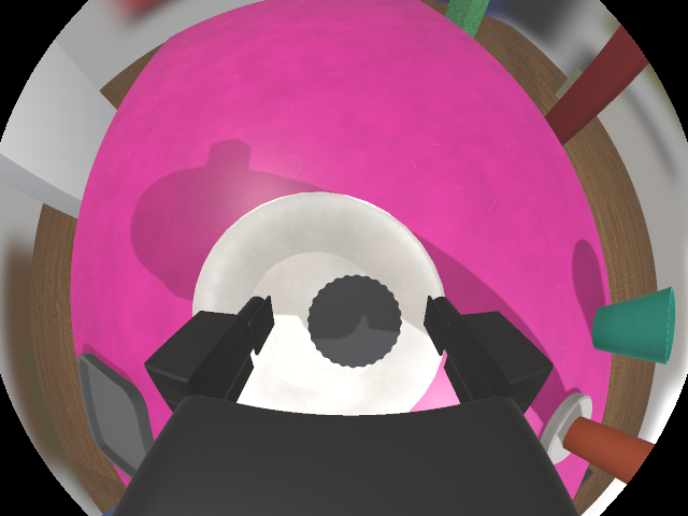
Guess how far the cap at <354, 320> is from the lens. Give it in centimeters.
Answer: 12.5 cm
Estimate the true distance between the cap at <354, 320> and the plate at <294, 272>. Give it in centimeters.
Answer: 5.4 cm
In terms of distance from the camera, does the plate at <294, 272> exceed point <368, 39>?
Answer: no
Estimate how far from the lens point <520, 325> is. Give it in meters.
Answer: 0.146 m
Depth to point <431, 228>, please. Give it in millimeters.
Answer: 162 mm
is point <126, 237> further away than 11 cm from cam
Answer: yes
